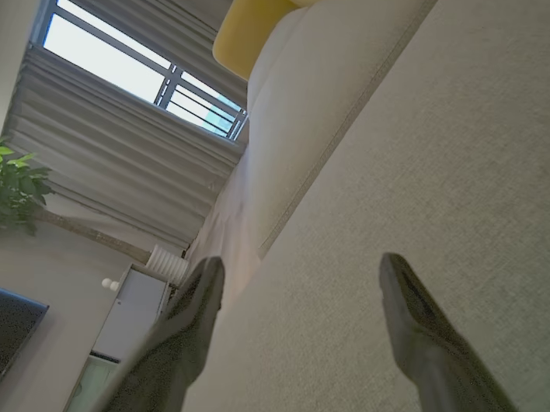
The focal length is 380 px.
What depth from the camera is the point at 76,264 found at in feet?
11.11

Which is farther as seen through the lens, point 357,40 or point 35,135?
point 35,135

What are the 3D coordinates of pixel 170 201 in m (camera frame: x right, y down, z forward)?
(-1.095, -0.043, 4.100)

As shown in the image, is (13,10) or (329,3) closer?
(329,3)

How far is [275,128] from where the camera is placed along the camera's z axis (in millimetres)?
869

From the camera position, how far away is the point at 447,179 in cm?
21.9

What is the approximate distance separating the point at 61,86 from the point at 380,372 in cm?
414.2

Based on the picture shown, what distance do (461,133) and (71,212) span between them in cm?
419.7

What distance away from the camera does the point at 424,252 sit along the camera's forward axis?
0.21 m

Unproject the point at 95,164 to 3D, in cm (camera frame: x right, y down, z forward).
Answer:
(-177.4, -40.2, 392.6)

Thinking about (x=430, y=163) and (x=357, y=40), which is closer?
(x=430, y=163)

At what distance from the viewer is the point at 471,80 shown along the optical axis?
0.25 m

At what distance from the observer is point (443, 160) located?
9.11 inches

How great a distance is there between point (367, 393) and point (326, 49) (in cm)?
71.9

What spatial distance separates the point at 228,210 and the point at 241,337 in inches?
107.77

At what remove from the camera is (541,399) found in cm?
12.5

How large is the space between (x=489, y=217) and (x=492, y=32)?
148 millimetres

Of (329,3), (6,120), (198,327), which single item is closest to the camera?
(198,327)

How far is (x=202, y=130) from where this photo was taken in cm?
382.9

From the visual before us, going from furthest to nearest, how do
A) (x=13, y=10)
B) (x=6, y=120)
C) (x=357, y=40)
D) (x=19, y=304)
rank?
(x=6, y=120)
(x=13, y=10)
(x=19, y=304)
(x=357, y=40)

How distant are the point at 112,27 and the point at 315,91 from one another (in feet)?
11.18

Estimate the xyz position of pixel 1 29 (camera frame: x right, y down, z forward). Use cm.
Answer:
(-229.7, -147.8, 337.3)

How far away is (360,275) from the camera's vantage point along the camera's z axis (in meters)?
0.25
